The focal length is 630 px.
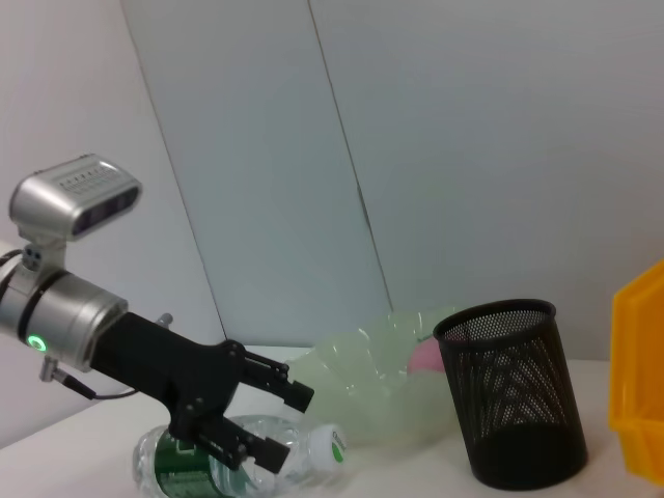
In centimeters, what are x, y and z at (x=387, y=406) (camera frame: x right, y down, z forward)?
(4.1, 13.0, 52.7)

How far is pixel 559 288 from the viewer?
1.883 feet

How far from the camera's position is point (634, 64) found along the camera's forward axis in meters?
0.472

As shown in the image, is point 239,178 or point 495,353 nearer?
point 495,353

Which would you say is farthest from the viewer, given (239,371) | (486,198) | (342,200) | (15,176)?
(15,176)

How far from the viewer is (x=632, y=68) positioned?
1.556ft

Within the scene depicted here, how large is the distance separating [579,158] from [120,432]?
22.98 inches

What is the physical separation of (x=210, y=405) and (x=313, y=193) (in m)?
0.401

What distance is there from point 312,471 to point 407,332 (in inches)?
8.96

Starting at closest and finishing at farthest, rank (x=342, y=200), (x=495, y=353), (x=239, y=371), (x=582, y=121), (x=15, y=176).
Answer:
(x=495, y=353), (x=239, y=371), (x=582, y=121), (x=342, y=200), (x=15, y=176)

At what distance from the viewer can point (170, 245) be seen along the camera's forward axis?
3.236 ft

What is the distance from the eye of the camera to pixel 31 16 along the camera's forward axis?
0.865 metres

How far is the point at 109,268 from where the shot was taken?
3.011 feet

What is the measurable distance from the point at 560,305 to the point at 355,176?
0.872 ft

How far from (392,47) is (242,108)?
270mm

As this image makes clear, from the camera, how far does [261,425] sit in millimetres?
488

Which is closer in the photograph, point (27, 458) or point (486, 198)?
point (486, 198)

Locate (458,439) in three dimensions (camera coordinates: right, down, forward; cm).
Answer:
(9.5, 15.0, 50.3)

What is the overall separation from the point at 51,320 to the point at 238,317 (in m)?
0.577

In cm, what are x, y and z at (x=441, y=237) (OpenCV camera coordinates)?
(10.7, -1.4, 65.2)

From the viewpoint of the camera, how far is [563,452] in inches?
16.10

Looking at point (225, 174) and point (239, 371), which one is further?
point (225, 174)

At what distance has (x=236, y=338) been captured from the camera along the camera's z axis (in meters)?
1.019
